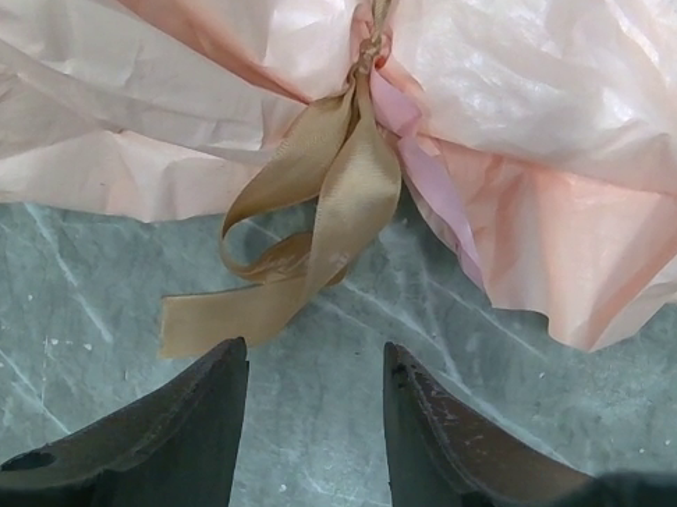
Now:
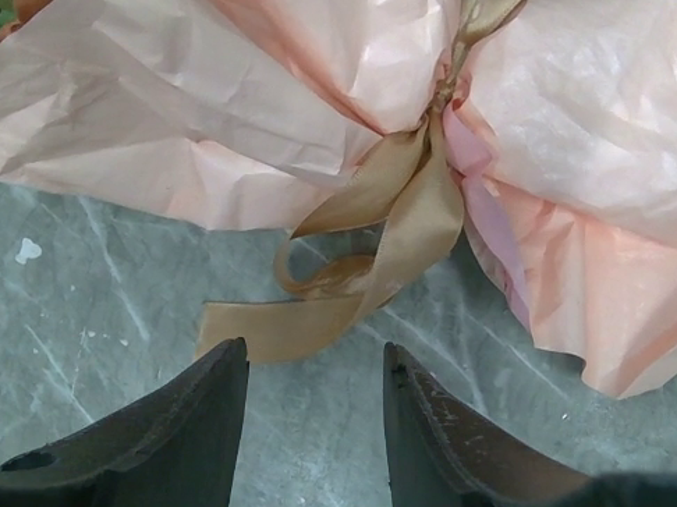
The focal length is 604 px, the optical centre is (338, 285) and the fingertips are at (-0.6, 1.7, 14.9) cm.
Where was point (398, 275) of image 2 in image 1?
[340, 247]
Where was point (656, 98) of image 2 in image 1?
[589, 31]
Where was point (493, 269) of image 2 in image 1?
[443, 230]
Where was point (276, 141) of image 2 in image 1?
[187, 121]
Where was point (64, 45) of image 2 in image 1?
out of view
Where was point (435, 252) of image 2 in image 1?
[377, 219]
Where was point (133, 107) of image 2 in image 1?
[42, 104]
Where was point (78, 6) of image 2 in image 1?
out of view
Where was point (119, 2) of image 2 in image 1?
out of view
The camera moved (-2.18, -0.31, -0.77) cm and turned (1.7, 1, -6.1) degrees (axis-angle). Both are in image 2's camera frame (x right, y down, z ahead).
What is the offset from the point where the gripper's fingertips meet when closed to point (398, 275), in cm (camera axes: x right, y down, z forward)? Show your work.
In image 1: (340, 247)
Lens distortion: small
Without the rotation = (340, 247) rotated by (-1.7, -1, 6.1) degrees = (333, 265)
Shift in x = 333 - 398 = -65 px
Pixels from centre = 333 - 338 = -5 px
Depth = (focal length * move right - pixels from centre * move ahead) / shift = (604 * (-2.18) - (-5) * (-0.77)) / (-65) = (-1316.72 - 3.85) / (-65) = -1320.57 / (-65) = 20.3 cm
Right of the camera = (x - centre x) * depth / focal length = (398 - 338) * 20.3 / 604 = 2.0 cm
Down from the camera = (y - centre y) * depth / focal length = (275 - 285) * 20.3 / 604 = -0.3 cm
From the fingertips = (right, down, depth) - fingertips = (2.0, -0.3, 20.3) - (-0.6, 1.7, 14.9) = (2.6, -2.0, 5.4) cm
Would closing now pinch that exact spot? no
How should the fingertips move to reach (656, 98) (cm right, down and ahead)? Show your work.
In image 1: (589, 31)
Lens distortion: small
Without the rotation = (589, 31) rotated by (-1.7, -1, 6.1) degrees = (598, 80)
Shift in x = 598 - 656 = -58 px
Pixels from centre = 598 - 338 = 260 px
Depth = (focal length * move right - pixels from centre * move ahead) / shift = (604 * (-2.18) - 260 * (-0.77)) / (-58) = (-1316.72 - (-200.2)) / (-58) = -1116.52 / (-58) = 19.3 cm
Right of the camera = (x - centre x) * depth / focal length = (656 - 338) * 19.3 / 604 = 10.2 cm
Down from the camera = (y - centre y) * depth / focal length = (98 - 285) * 19.3 / 604 = -6.0 cm
From the fingertips = (right, down, depth) - fingertips = (10.2, -6.0, 19.3) - (-0.6, 1.7, 14.9) = (10.8, -7.7, 4.4) cm
Would closing now pinch that exact spot? no
